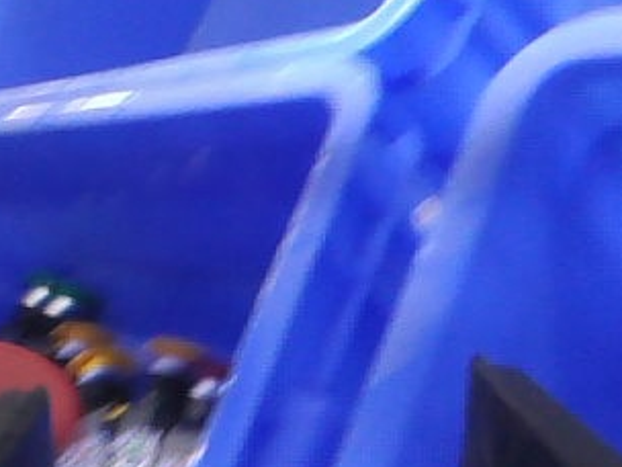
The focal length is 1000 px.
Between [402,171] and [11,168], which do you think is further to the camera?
[11,168]

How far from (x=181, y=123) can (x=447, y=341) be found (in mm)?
171

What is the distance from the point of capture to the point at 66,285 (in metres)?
0.609

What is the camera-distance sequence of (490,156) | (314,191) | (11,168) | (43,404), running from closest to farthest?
1. (43,404)
2. (490,156)
3. (314,191)
4. (11,168)

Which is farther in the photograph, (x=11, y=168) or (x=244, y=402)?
(x=11, y=168)

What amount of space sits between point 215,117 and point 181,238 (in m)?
0.141

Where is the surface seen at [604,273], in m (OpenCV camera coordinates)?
(0.080, 0.011, 0.283)

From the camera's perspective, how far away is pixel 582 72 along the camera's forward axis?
0.251 meters

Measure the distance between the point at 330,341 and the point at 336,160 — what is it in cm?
5.3

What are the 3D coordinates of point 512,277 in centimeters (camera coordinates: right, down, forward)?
(5.0, 1.1, 25.2)

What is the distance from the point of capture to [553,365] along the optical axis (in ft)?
0.867

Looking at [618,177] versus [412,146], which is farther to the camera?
[412,146]

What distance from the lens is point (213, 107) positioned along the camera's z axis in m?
0.349

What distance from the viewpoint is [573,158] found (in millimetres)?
268

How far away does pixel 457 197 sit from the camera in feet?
0.820

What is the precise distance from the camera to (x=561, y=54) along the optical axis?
254 millimetres

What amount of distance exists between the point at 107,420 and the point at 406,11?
11.35 inches

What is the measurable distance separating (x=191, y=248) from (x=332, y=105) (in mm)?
195

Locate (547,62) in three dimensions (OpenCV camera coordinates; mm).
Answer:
(59, -43, 255)

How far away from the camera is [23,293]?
0.657 meters

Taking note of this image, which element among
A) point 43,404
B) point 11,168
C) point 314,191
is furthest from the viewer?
point 11,168

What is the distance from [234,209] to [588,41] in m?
0.206

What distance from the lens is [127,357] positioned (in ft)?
1.751
